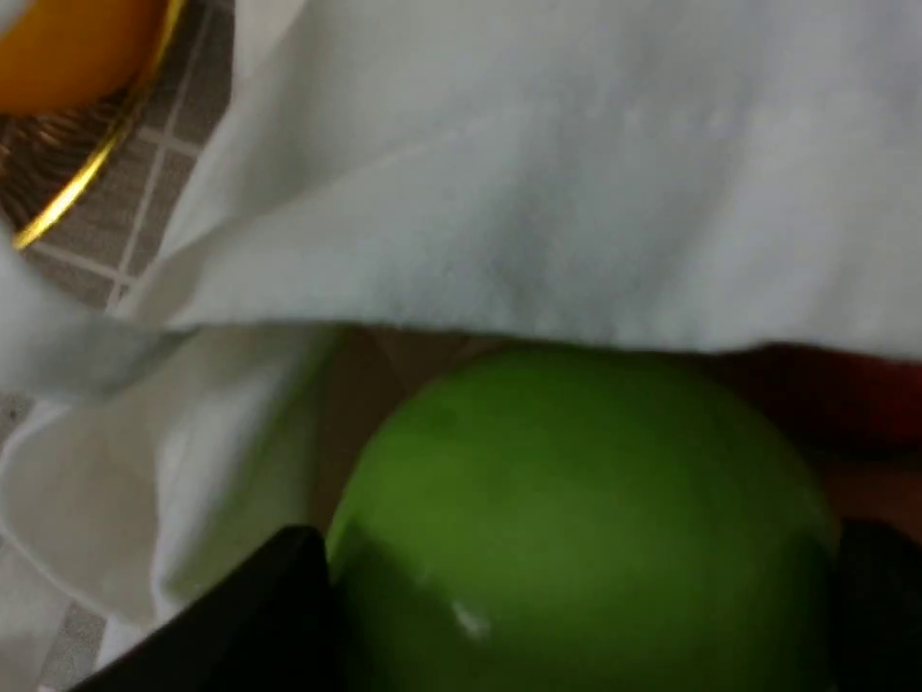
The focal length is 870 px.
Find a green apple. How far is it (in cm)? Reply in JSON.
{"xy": [582, 509], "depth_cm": 9.7}
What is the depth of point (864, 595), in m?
0.104
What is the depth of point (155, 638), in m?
0.086
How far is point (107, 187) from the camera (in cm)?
23.0
